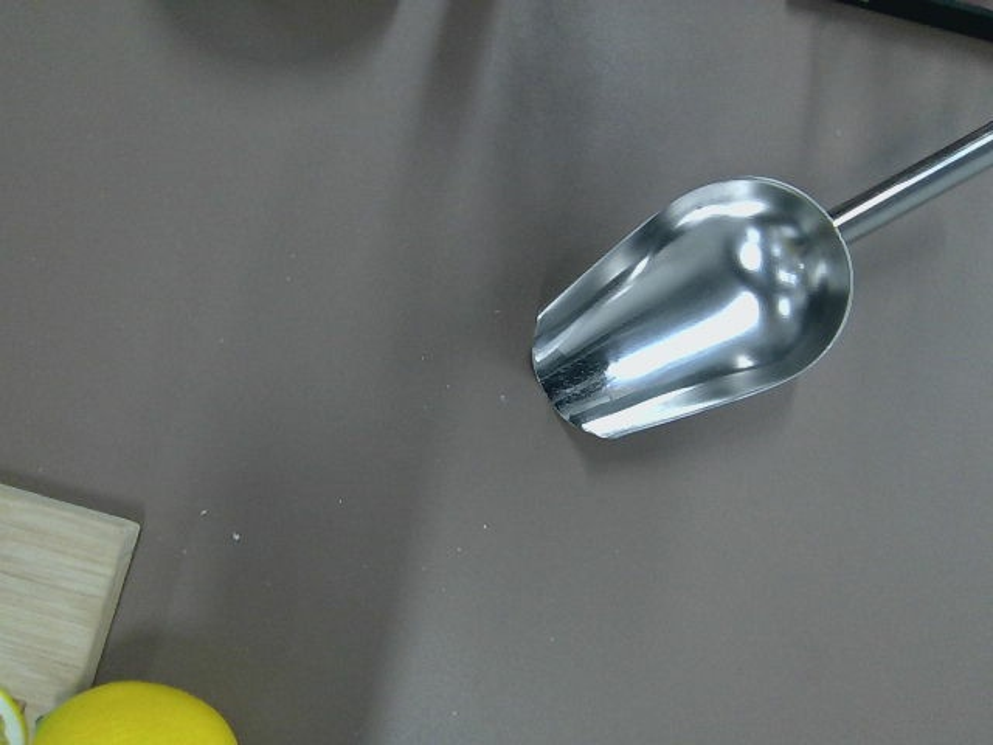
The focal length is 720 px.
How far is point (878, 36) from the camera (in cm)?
38.4
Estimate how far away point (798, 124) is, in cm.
37.6
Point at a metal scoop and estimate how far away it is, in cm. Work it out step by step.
Position in the image: (698, 309)
Edge pixels: (739, 178), (806, 370)
Size in the image = sqrt((806 - 739)^2 + (370 - 178)^2) = 203 px
Physical size: about 9.3 cm
Depth = focal length * physical size / size in the image = 720 * 9.3 / 203 = 33.0 cm
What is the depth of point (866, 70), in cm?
38.1
